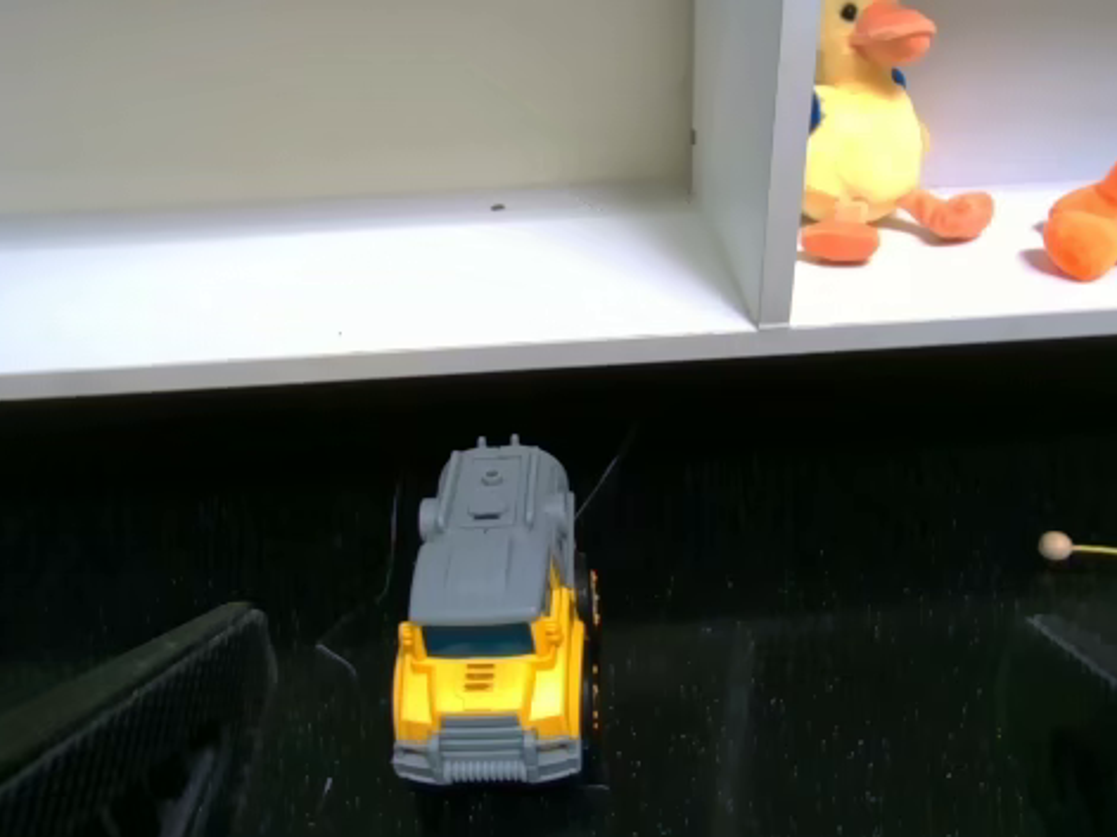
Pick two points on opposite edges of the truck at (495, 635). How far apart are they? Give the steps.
Physical size ≈ 11.0 cm
Edge pixels: (495, 449), (495, 781)
Size in the image = 781 − 449 = 332 px
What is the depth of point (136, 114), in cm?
42.3
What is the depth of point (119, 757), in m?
0.072
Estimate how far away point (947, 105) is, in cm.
41.0
